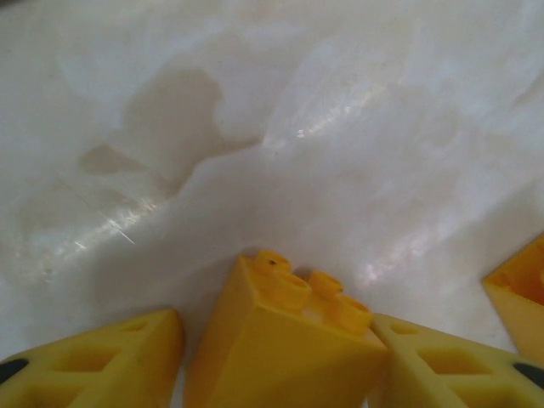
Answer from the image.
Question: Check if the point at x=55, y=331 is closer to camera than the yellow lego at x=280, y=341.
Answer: No

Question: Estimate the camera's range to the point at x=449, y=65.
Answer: 9.6 centimetres

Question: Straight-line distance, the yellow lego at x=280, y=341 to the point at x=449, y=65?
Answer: 8.9 centimetres

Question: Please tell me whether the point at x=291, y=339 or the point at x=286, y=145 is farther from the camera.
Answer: The point at x=286, y=145

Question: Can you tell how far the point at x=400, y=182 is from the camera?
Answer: 9.8 centimetres

